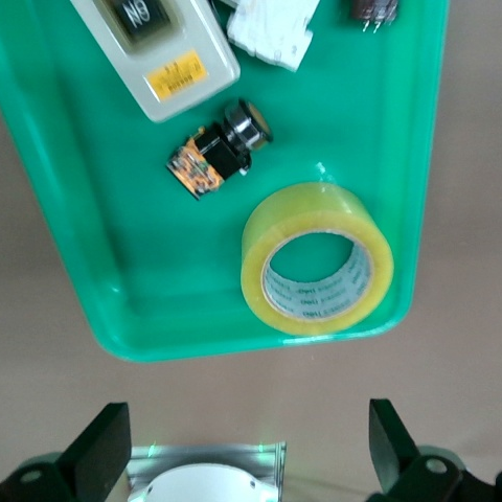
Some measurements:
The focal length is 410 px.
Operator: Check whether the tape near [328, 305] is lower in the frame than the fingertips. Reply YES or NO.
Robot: NO
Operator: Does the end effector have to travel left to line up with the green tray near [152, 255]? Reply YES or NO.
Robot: YES
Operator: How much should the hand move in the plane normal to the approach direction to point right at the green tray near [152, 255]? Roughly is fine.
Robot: left by 9 cm, up by 5 cm
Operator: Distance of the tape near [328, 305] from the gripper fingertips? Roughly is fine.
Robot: 17 cm
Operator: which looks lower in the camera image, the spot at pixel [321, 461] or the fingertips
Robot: the spot at pixel [321, 461]
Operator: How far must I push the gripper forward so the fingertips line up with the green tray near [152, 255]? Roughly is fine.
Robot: 16 cm
